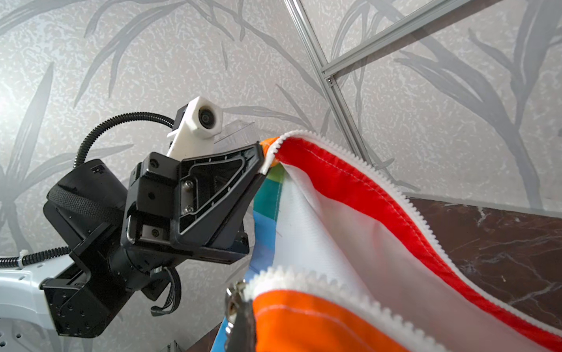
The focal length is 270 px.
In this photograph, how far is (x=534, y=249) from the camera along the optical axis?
46.8cm

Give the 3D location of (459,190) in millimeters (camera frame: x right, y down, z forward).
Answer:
(415, 31, 678)

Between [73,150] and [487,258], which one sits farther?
[73,150]

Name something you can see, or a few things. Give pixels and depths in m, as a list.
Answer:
- metal zipper slider (233,293): 0.104 m

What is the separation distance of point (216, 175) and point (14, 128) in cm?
64.7

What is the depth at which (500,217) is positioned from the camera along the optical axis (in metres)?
0.556

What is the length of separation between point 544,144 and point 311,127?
0.492 m

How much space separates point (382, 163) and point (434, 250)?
0.703 meters

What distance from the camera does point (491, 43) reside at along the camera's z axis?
47.8 centimetres

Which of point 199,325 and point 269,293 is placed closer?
point 269,293

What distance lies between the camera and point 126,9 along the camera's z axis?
611mm

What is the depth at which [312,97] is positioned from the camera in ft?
2.717

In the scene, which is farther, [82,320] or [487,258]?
[487,258]

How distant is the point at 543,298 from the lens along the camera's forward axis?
1.318ft

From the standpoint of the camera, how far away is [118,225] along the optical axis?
0.236 metres

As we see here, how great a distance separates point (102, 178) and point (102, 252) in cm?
6.6

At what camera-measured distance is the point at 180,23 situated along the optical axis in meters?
0.664

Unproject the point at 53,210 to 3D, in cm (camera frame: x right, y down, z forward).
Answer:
(-20.6, 2.9, 22.2)
